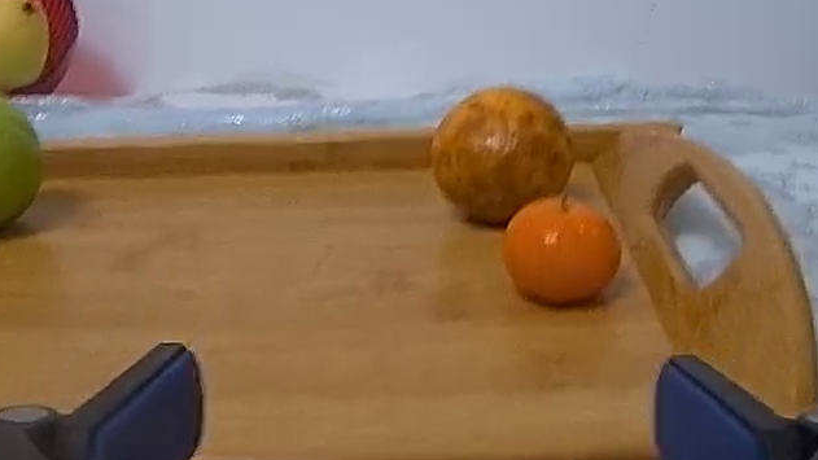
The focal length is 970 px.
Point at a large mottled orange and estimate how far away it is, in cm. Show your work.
Pixel: (503, 143)
Edges: (438, 187), (560, 118)
Apparent size = sqrt((560 - 438)^2 + (187 - 118)^2) = 140 px
Actual size ≈ 5.2 cm
Distance from the camera = focal length * actual size / apparent size = 970 * 5.2 / 140 = 36.0 cm
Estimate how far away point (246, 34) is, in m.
0.807
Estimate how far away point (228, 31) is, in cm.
80.6
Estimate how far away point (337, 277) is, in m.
0.325
